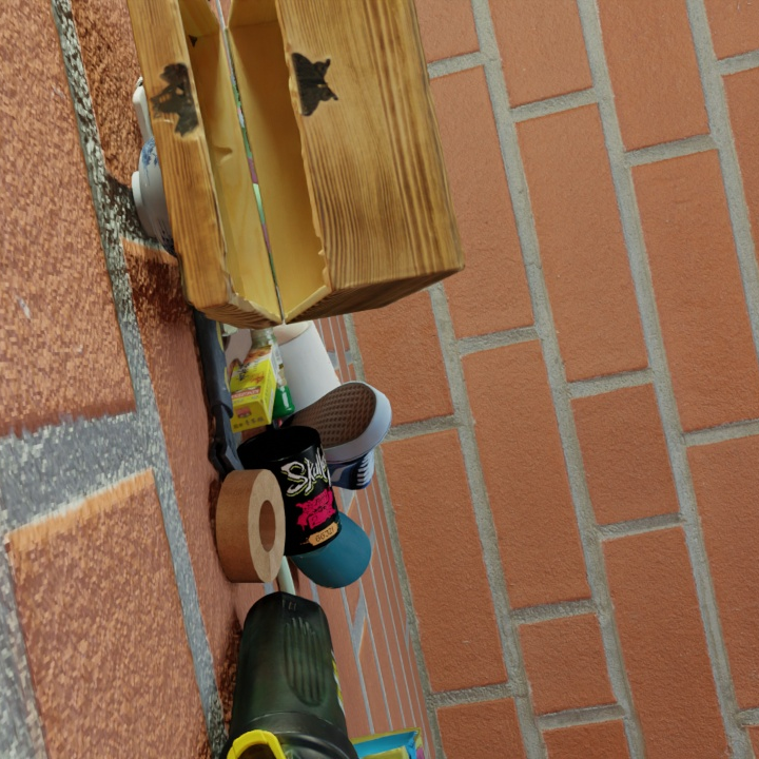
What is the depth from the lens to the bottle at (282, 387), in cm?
106.7
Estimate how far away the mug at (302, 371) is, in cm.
113.4
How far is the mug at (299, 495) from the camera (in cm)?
91.1
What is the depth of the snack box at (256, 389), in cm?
97.4
